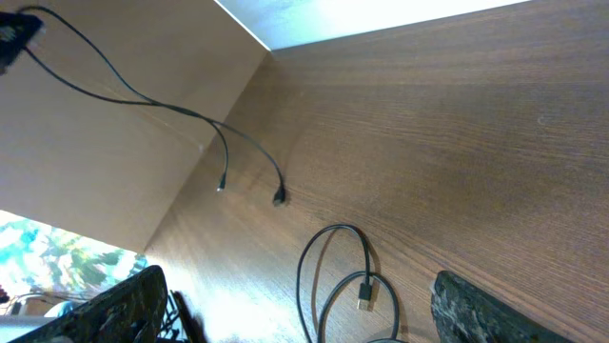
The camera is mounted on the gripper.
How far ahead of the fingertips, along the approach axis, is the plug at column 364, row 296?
around 21.9 cm
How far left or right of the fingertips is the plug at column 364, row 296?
right: 7.9 cm
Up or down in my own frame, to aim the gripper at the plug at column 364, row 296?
down
